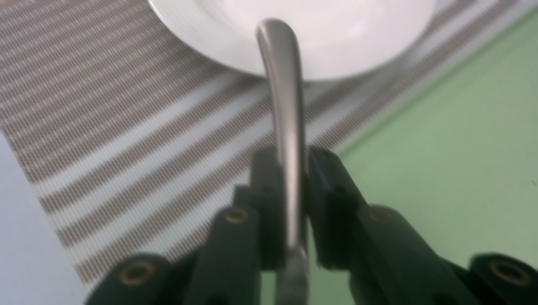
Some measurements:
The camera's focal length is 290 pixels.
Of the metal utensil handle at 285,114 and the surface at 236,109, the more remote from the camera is the surface at 236,109.
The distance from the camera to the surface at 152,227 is 16.3 centimeters.
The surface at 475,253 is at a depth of 17.0 centimeters.
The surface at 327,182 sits 7.8 centimeters from the camera.
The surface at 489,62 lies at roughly 22.0 centimeters from the camera.
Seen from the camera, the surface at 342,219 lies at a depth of 7.5 centimeters.
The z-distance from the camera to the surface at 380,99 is 20.5 centimeters.
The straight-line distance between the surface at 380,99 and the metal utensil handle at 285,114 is 13.2 centimeters.
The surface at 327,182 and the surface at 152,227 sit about 12.4 centimeters from each other.
